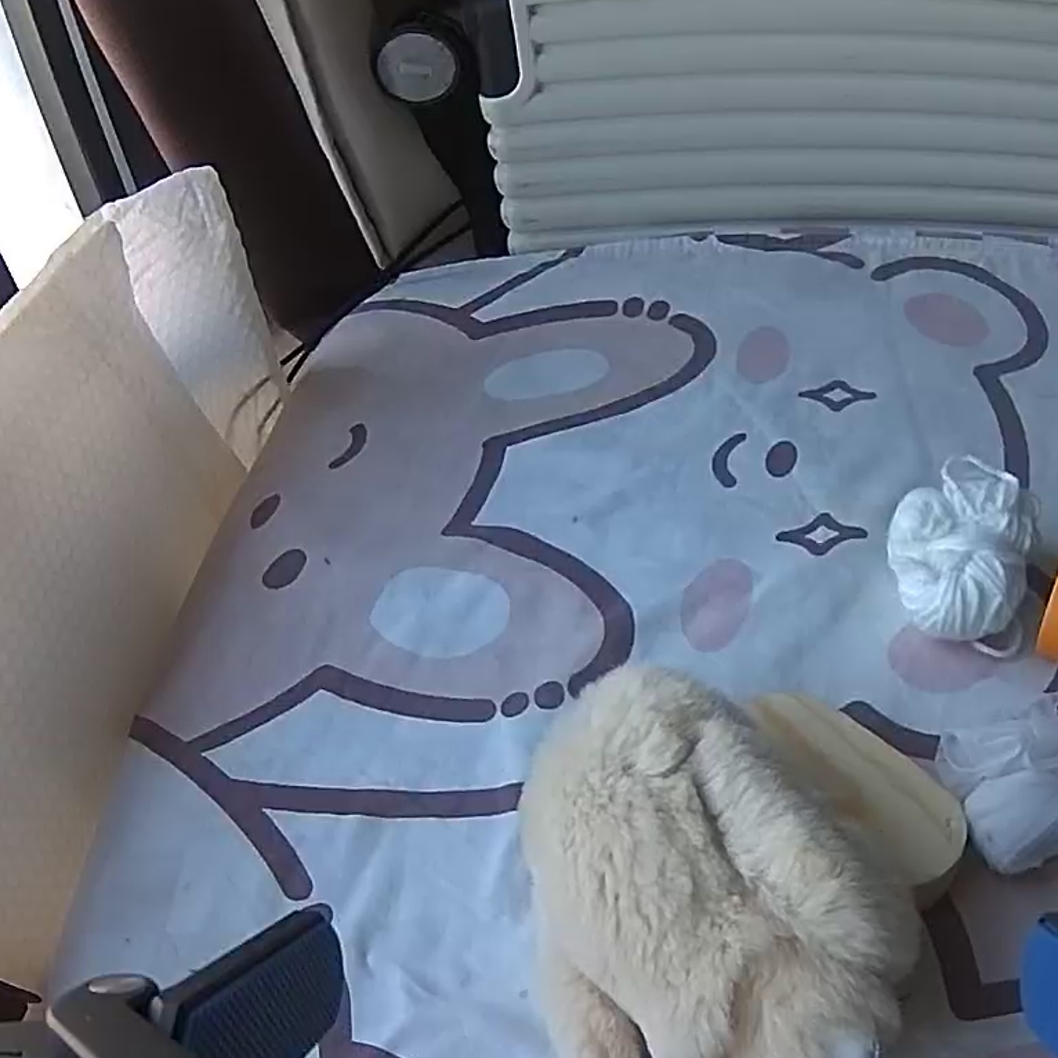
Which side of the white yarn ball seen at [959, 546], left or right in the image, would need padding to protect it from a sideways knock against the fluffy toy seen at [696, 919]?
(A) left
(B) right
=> (A) left
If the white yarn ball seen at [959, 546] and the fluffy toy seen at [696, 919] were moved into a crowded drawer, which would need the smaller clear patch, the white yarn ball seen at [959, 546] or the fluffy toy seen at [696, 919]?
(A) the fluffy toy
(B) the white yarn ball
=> (B) the white yarn ball
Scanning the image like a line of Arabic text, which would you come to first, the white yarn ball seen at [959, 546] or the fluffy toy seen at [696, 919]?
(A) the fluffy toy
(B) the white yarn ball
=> (B) the white yarn ball
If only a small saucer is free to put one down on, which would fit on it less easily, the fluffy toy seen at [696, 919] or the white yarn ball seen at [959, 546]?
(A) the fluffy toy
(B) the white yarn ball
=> (A) the fluffy toy
